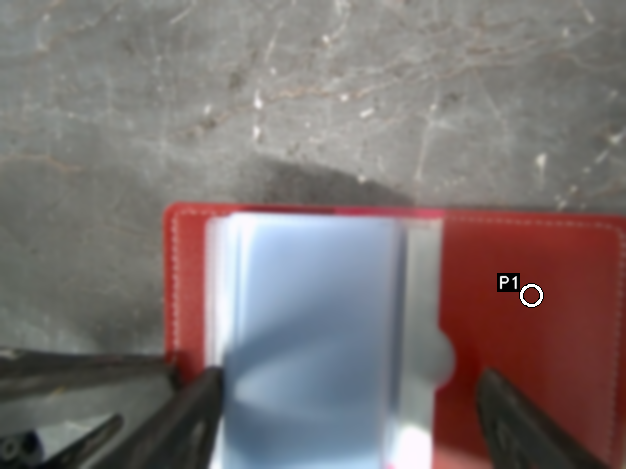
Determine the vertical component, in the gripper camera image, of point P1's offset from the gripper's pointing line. 0.028 m up in the wrist view.
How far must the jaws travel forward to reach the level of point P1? Approximately 0.006 m.
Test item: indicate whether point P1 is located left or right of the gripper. Looks like right.
